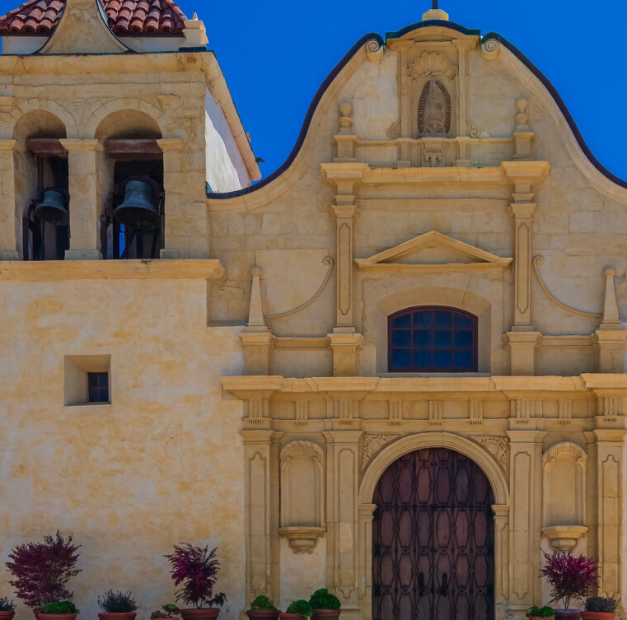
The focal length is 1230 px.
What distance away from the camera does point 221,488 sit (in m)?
20.2

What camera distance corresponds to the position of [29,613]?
20138 millimetres

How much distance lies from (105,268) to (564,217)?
777cm

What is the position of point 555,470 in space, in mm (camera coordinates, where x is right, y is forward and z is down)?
(3984, 20303, 2640)

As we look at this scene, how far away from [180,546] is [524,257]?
7.42 metres

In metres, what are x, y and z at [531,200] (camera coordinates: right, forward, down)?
(3.68, 20.67, -1.85)

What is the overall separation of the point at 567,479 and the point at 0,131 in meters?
11.2

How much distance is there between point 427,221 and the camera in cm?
2089

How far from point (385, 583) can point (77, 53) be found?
1033cm

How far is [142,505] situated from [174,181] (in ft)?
17.9

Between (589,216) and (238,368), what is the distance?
6448 millimetres

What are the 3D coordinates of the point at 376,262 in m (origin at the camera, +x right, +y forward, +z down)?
(1.05, 20.62, -0.80)

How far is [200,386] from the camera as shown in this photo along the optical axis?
2050cm

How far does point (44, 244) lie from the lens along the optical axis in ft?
73.7

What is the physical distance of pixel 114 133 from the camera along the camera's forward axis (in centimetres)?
2195

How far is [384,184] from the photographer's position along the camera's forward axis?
2091 centimetres

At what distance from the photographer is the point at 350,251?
20727mm

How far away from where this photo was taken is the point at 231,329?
20620 mm
